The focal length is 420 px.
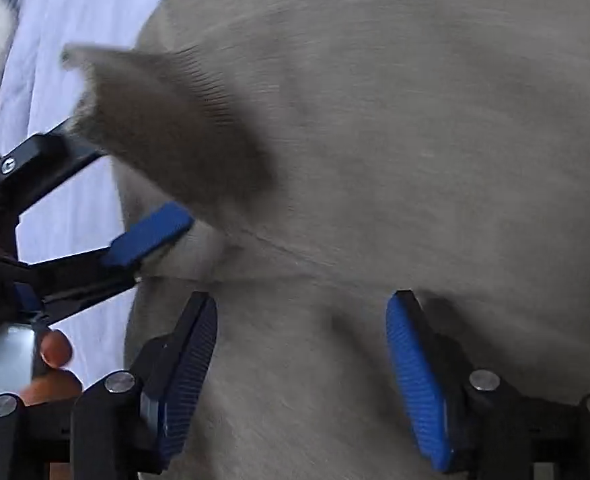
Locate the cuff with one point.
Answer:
(169, 122)

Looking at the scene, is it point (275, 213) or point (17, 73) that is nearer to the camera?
point (275, 213)

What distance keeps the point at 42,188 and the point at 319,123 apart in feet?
0.368

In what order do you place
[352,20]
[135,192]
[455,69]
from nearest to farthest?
1. [455,69]
2. [352,20]
3. [135,192]

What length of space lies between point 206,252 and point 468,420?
0.457 feet

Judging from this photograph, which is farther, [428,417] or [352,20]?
[352,20]

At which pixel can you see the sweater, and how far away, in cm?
(545, 74), 8.7 cm

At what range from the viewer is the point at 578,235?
0.085m

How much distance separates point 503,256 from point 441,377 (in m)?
0.040

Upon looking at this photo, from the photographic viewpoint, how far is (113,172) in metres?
0.275

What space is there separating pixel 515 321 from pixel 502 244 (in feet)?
0.068

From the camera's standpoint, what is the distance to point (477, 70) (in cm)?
10.0

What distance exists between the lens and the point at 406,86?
0.383ft

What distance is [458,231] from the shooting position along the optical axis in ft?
0.355

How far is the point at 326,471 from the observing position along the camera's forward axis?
0.454 ft

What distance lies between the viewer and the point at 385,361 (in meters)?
0.126

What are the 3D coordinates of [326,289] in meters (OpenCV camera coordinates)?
(0.011, 0.017, 0.142)

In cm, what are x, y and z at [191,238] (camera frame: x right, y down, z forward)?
(-4.8, 0.0, 19.1)

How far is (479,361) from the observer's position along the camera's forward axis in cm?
10.4
